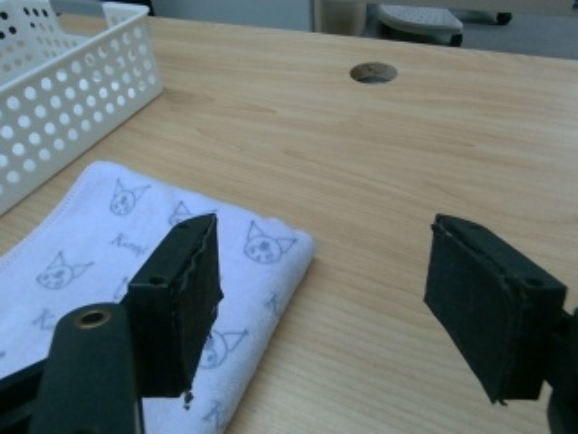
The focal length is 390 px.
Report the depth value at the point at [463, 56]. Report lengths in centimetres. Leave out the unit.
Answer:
42.1
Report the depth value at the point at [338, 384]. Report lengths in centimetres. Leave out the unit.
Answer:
19.1
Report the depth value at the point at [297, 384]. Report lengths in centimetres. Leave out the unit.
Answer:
19.2
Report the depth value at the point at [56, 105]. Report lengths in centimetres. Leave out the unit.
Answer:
31.2
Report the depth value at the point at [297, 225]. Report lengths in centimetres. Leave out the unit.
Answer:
26.7
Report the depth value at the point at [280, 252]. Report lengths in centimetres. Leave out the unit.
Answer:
21.5
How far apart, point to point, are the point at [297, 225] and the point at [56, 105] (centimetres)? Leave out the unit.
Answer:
21.8
